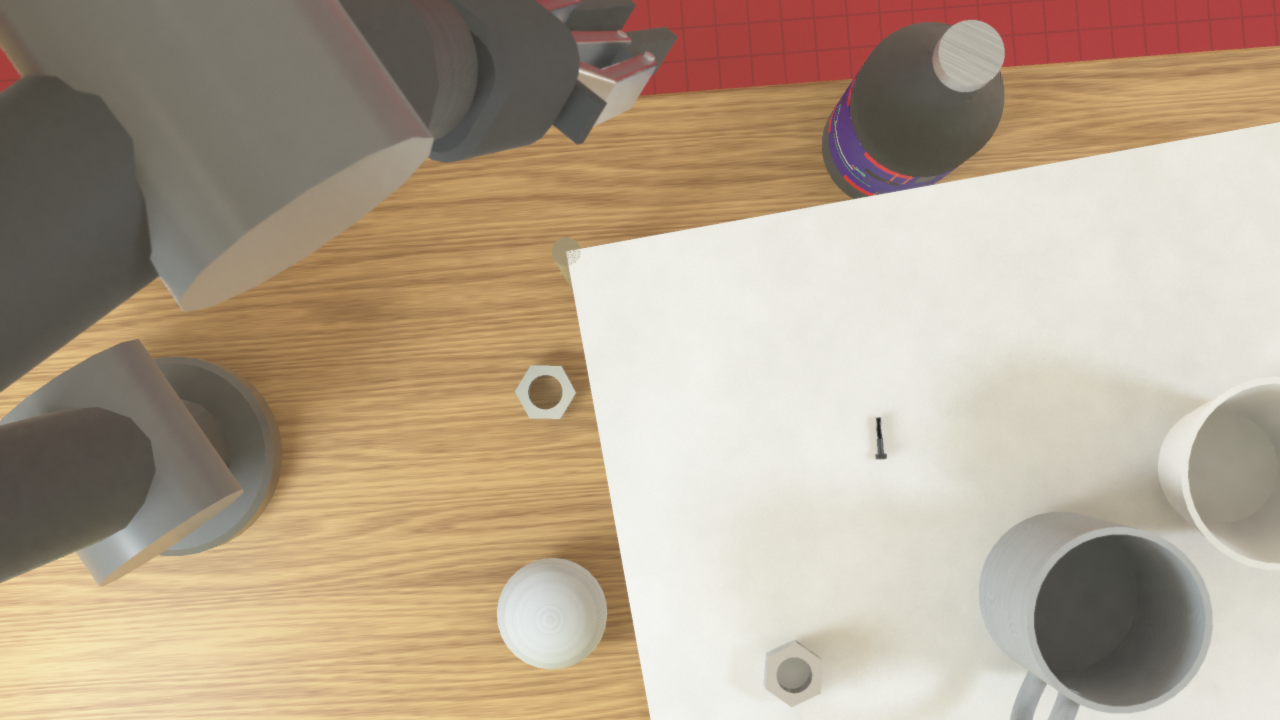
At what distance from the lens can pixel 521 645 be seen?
3.520ft

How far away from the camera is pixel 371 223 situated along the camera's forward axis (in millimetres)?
1135

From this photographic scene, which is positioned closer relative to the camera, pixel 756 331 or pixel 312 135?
pixel 312 135

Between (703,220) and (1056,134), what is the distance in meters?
0.224

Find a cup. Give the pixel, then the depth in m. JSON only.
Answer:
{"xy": [1230, 471], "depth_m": 0.859}

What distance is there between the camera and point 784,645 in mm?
857

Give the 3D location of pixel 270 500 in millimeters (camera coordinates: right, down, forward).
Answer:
(-226, 86, 1126)

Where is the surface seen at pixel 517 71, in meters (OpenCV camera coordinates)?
(-0.043, -0.100, 0.641)

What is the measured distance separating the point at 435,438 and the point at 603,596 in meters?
0.144

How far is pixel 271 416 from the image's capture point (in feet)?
3.671

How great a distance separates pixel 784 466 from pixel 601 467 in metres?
0.284

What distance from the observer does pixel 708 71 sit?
6.255 ft

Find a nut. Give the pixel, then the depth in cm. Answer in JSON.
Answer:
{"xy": [526, 397], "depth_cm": 111.5}

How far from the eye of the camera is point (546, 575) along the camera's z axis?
1.076m

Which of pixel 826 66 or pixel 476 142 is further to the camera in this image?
pixel 826 66

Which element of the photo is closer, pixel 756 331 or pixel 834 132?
pixel 756 331

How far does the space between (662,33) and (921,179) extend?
0.826 feet

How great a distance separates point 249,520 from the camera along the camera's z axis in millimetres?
1099

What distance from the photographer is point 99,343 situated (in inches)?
44.59
